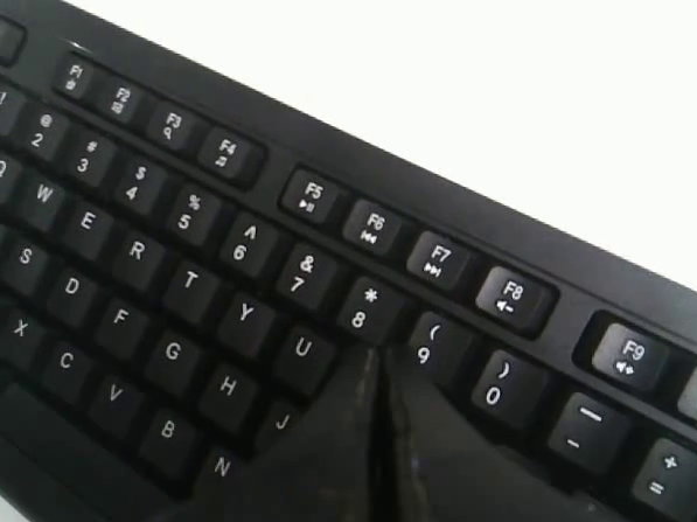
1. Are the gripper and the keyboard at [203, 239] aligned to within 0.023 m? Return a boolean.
false
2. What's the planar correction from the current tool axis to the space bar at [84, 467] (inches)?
3.3 in to the left, 1.6 in down
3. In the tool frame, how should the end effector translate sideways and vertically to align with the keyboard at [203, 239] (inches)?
1.9 in to the left, 0.9 in up
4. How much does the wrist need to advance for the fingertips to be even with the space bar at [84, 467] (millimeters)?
35 mm
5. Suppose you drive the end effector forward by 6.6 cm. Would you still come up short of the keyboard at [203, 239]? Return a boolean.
false
